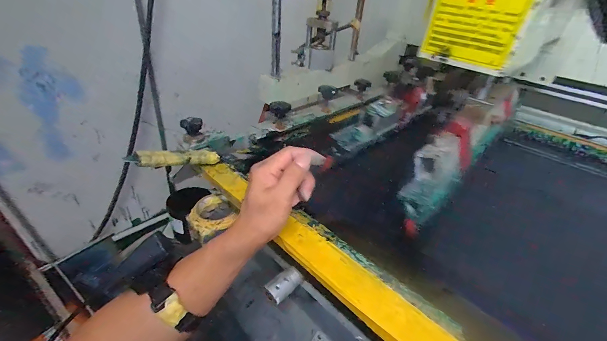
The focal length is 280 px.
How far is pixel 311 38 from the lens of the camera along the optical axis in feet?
2.401

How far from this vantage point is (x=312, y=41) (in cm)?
74.2

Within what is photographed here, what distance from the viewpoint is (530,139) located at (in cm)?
79.1

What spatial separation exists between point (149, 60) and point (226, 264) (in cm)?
99.6

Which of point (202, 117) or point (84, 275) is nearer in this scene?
point (84, 275)

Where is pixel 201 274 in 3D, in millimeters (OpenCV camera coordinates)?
(-113, 116, 311)

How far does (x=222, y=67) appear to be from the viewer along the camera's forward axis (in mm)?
1524

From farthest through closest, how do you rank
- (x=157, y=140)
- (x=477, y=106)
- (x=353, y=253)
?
(x=157, y=140)
(x=477, y=106)
(x=353, y=253)

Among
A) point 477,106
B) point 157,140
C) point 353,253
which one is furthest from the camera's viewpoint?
point 157,140

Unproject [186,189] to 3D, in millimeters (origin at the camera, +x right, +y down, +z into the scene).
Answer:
(-333, 55, 799)

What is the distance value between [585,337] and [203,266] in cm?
76.8

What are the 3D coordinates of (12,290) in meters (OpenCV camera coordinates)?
(-0.767, 0.317, 0.740)

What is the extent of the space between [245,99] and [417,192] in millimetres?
1613

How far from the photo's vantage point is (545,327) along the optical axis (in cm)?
62.6

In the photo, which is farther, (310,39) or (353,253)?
(310,39)

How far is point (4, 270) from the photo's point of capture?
0.700m

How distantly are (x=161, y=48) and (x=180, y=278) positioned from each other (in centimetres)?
103.3

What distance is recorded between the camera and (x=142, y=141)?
4.102 ft

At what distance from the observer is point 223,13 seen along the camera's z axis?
1.338 meters

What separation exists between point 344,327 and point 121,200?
49.43 inches

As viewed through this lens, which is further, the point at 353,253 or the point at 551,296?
the point at 551,296

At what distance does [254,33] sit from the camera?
1.595 metres

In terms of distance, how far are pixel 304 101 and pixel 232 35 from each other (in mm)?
1010
